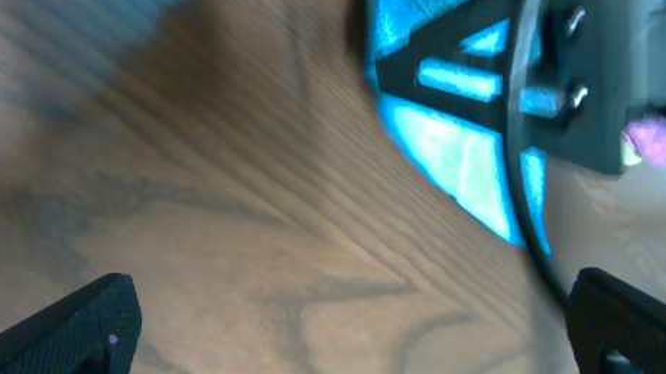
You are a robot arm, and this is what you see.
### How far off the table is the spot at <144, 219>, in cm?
0.0 centimetres

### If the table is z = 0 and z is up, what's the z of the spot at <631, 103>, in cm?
14.2 centimetres

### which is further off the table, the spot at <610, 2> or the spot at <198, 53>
the spot at <610, 2>

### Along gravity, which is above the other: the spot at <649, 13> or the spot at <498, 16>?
the spot at <649, 13>

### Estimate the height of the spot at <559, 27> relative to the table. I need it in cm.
12.5 centimetres

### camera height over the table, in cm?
17.4 centimetres

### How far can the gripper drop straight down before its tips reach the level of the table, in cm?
10.6 centimetres

